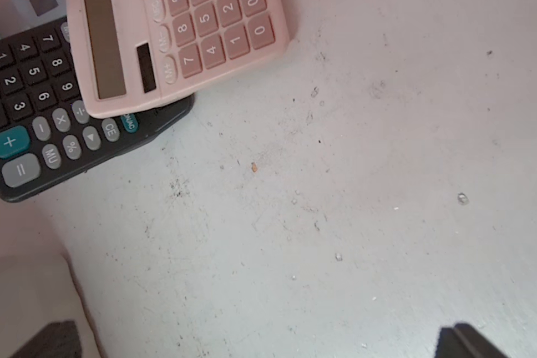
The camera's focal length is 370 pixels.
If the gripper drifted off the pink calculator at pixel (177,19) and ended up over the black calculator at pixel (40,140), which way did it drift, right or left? left
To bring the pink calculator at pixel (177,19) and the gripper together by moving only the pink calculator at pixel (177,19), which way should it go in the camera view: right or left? right
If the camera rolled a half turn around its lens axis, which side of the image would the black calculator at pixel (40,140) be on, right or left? right
